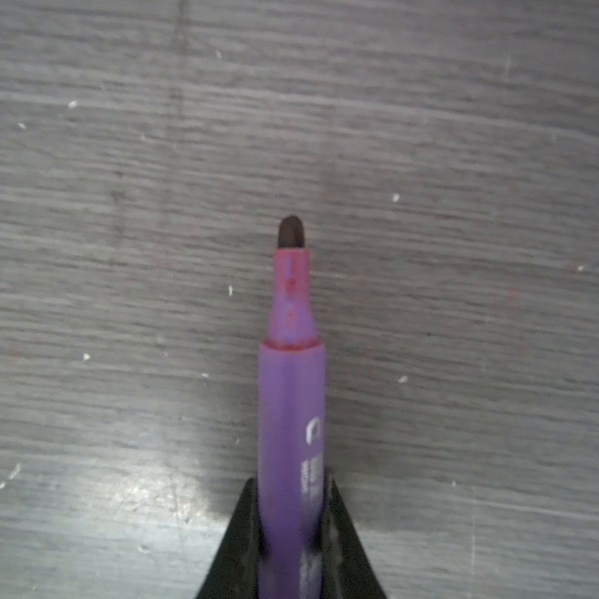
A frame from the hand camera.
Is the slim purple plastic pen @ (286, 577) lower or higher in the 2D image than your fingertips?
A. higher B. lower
B. lower
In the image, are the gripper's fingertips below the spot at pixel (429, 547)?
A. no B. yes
A. no
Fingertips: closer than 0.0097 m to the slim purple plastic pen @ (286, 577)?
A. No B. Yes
A. No
